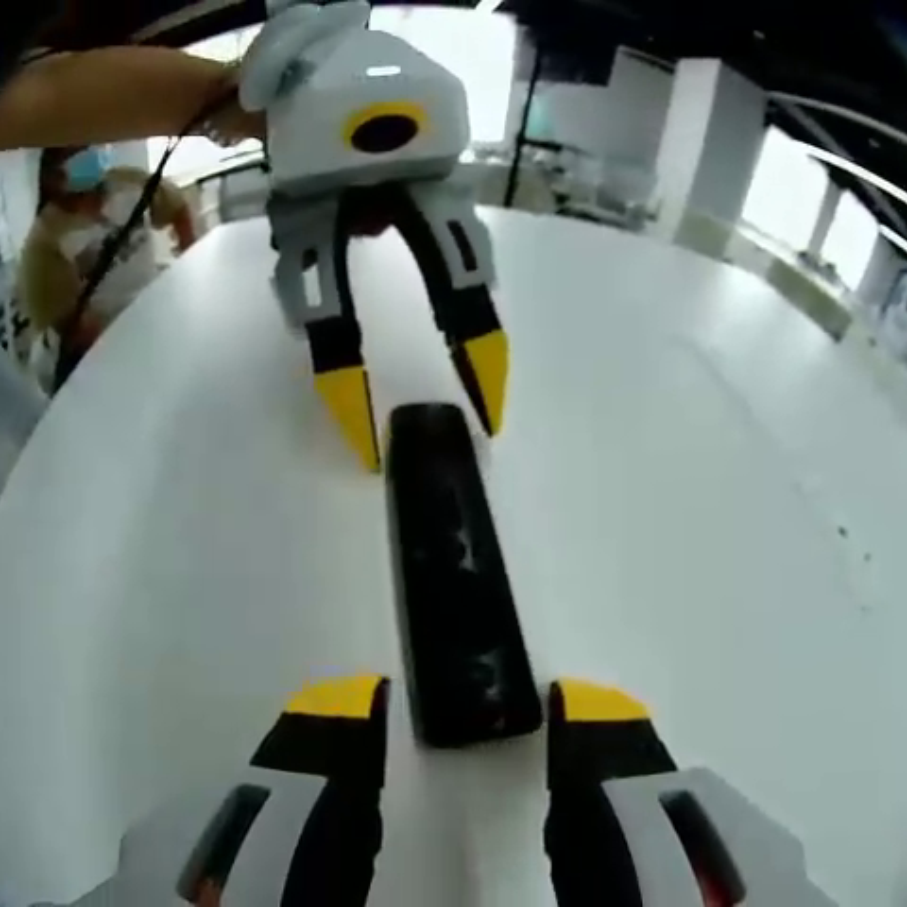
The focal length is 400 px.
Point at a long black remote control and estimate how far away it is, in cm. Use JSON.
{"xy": [471, 684], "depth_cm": 11.7}
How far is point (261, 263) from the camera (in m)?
0.35
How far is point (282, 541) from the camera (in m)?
0.15
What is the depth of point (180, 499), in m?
0.16
